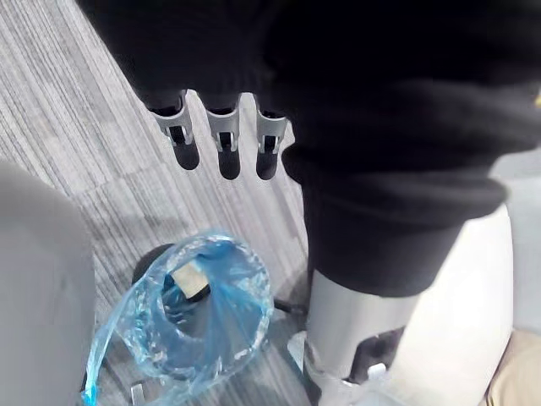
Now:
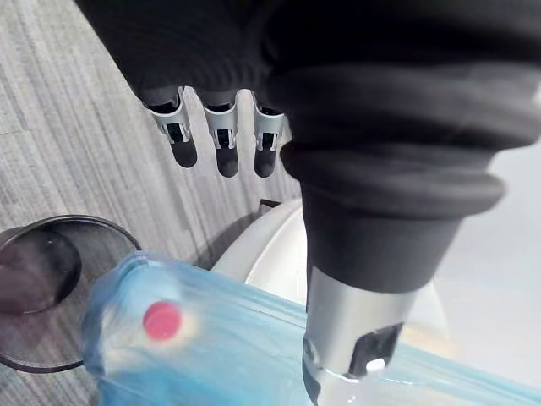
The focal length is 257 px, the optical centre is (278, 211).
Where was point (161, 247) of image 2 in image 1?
[273, 255]
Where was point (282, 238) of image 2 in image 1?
hidden
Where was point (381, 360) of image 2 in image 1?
on the gripper
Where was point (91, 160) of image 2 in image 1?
[211, 181]
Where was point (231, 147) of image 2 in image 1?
on the gripper
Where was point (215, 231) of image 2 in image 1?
hidden
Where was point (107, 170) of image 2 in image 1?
[224, 188]
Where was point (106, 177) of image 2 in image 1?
[224, 194]
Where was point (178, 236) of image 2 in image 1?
[287, 244]
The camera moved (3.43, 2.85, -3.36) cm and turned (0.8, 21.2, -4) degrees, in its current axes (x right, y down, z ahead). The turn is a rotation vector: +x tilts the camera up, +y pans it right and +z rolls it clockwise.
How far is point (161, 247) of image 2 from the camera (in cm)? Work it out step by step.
In image 1: (273, 255)
Lens distortion: small
With the camera's turn undone = (273, 255) rotated by (-0.8, -21.2, 4) degrees = (169, 259)
Disparity in y = 259 - 247 = 12 px
Pixels from centre = 259 - 211 = 48 px
Depth = (focal length · move down - pixels from centre · move ahead) / disparity = (257 · 2.85 - 48 · (-3.36)) / 12 = (732.45 - (-161.28)) / 12 = 893.73 / 12 = 74.5 cm
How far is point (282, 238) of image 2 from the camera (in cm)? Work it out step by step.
In image 1: hidden, so can't triangulate
Estimated depth ≈ 68.5 cm
